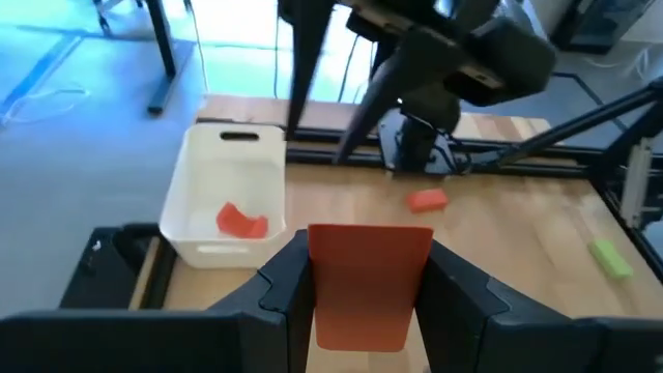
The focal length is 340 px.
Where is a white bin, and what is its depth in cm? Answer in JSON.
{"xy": [231, 166], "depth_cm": 52.6}
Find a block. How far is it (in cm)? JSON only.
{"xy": [617, 269], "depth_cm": 51.0}
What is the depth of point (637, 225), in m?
0.530
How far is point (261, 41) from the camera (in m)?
2.466
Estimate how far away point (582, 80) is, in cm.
264.8
